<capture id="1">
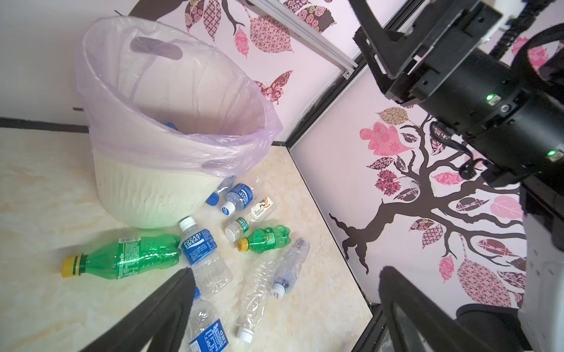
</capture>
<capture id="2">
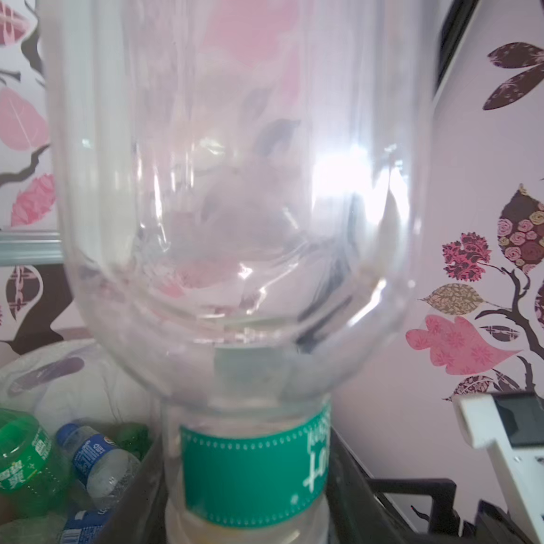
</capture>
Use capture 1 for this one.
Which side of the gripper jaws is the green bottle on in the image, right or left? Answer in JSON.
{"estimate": "left"}
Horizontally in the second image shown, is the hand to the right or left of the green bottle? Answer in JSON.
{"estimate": "right"}
